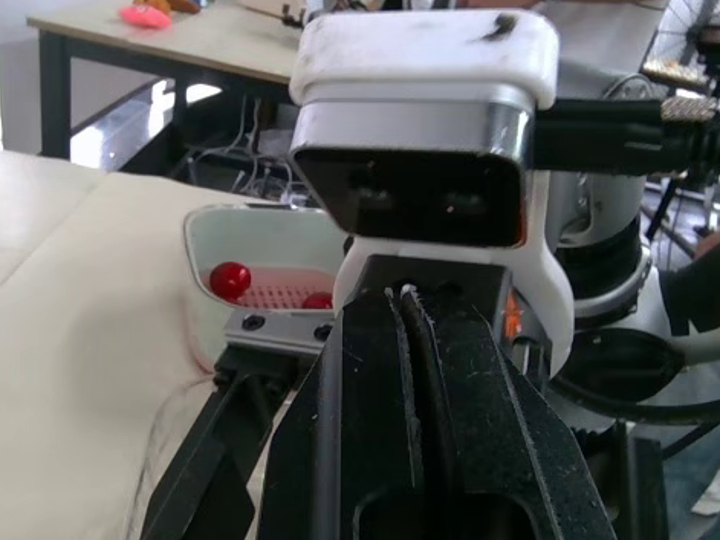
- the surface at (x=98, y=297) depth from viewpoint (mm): 464
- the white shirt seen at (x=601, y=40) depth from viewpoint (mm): 927
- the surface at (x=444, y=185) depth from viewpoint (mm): 105
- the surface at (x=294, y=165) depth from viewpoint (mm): 113
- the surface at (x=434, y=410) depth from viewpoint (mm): 66
